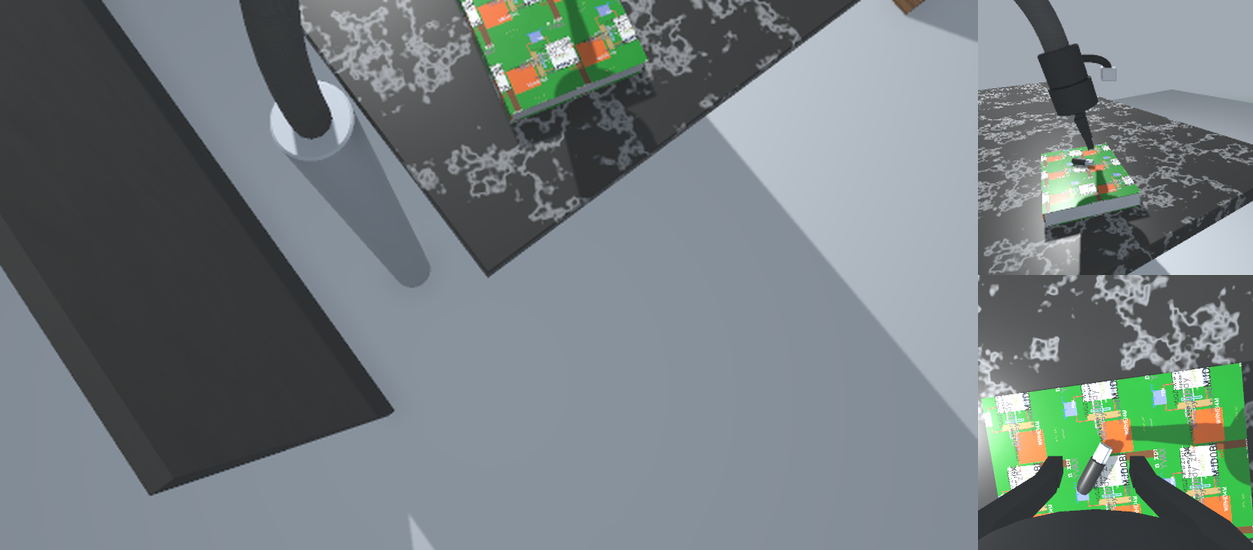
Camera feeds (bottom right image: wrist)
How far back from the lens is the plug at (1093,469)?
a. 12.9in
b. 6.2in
b. 6.2in
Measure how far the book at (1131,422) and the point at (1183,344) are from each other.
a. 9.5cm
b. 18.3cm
a. 9.5cm
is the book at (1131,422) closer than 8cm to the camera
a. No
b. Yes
a. No
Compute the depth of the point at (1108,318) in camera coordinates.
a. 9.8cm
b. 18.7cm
b. 18.7cm
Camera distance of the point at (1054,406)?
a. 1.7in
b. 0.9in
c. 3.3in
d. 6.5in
d. 6.5in
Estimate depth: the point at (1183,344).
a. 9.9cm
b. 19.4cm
b. 19.4cm
